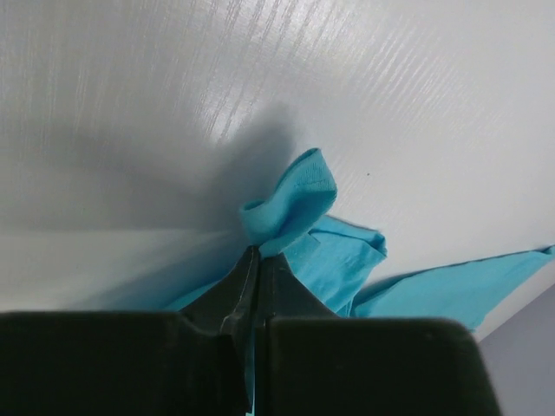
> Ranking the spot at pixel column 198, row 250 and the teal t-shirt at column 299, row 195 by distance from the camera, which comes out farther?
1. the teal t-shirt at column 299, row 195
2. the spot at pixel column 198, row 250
2. the spot at pixel column 198, row 250
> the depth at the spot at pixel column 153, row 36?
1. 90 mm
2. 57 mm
1. 90 mm
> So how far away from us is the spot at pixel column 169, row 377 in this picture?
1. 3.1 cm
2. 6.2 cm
1. 3.1 cm
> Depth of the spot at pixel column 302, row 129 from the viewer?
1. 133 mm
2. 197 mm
1. 133 mm
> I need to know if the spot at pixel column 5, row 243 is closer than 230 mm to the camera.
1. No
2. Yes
2. Yes
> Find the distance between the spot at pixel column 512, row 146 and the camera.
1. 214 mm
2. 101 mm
1. 214 mm
